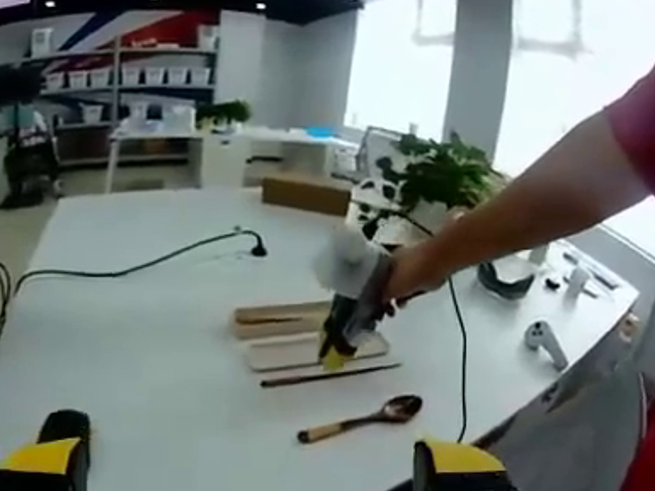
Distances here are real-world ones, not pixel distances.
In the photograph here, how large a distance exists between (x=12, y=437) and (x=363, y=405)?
46.3 centimetres

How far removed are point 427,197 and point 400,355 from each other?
2.292 ft

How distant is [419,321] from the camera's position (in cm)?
68.9

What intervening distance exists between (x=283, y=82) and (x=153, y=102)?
89.16 inches

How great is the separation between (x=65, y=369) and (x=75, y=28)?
6.512 metres

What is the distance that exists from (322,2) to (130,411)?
6.147 metres

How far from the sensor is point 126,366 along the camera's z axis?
42.4 cm

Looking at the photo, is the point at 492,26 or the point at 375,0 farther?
the point at 375,0

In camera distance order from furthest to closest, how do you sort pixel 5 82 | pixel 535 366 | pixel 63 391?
pixel 5 82
pixel 535 366
pixel 63 391

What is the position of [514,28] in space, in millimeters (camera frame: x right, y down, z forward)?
(1706, -1896, 2395)

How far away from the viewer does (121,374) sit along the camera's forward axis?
1.333 ft

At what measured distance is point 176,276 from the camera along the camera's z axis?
2.217ft

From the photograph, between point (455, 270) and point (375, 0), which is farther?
point (375, 0)

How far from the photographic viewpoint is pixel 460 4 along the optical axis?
2817mm

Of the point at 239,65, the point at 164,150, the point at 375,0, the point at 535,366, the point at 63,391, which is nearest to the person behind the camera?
the point at 63,391

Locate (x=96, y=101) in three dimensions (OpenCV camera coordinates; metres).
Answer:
(-3.510, -2.422, 4.507)

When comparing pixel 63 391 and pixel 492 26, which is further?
pixel 492 26

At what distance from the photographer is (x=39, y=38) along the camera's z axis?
3785 mm

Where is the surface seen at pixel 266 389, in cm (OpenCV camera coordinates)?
(-7.9, 19.3, 44.9)

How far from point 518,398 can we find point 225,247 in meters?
0.711

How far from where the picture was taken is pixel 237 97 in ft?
18.182

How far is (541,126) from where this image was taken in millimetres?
2381

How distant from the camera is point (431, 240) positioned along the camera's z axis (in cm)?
40.8
